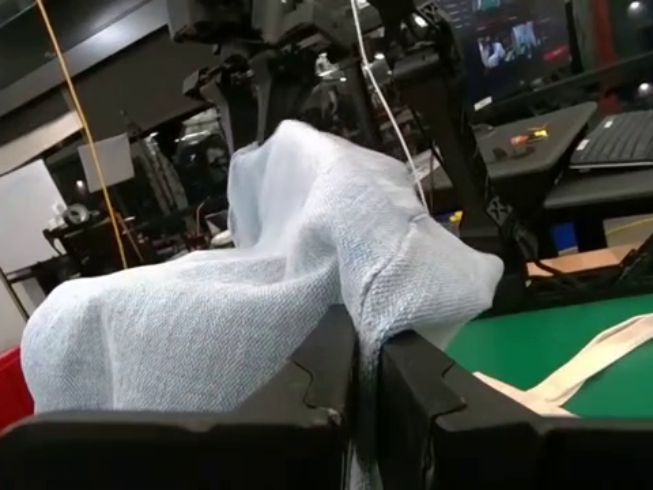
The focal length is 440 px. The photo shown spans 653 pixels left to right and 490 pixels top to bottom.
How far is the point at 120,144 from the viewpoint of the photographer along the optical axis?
3316 millimetres

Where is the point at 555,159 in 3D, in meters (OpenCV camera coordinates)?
(0.492, -0.183, 0.960)

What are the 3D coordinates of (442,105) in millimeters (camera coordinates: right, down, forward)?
(147, -177, 565)

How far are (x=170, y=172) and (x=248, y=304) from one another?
358.4 centimetres

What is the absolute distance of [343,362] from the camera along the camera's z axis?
74 mm

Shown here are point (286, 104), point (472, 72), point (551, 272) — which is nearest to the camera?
point (286, 104)

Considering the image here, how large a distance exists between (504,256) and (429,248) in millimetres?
586

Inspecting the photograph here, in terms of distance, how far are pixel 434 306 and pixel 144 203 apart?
3.605 meters

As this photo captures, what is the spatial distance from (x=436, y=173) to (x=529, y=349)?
0.666 meters

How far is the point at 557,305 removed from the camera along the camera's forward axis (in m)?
0.669

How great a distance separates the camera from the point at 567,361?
0.550 meters

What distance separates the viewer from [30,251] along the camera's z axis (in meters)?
3.547

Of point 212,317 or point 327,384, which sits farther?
point 212,317

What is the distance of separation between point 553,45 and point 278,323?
57.62 inches

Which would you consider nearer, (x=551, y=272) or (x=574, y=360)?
(x=574, y=360)

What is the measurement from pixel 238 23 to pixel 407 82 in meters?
0.278

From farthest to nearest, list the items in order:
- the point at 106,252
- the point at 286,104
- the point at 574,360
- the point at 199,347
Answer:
the point at 106,252
the point at 574,360
the point at 286,104
the point at 199,347

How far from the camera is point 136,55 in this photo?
10.557ft

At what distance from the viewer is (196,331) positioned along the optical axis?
0.384 feet

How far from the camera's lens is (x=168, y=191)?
3416 millimetres

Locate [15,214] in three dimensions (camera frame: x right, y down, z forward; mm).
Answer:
(-2538, -251, 3475)

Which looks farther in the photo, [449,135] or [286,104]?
[449,135]

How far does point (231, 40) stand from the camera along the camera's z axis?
1.229 feet
